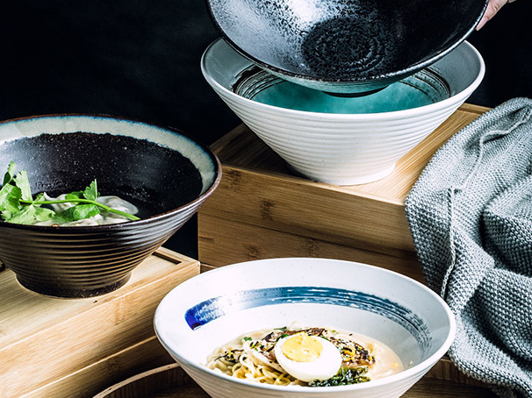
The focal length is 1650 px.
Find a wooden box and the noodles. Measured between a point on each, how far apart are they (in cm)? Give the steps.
Wooden box: at (35, 324), depth ≈ 115.8 cm
Noodles: at (270, 372), depth ≈ 113.3 cm
Gap across the image ≈ 16.7 cm
Depth gap = 115.8 - 113.3 = 2.5 cm
Total distance = √(gap across the image² + depth gap²) = √(16.7² + 2.5²) = 16.9 cm
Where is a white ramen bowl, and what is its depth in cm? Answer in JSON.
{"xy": [305, 305], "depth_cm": 120.6}
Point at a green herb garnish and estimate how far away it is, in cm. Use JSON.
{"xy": [34, 207], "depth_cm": 120.1}
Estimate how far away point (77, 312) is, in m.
1.177
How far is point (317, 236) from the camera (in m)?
1.311
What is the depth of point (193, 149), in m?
1.241
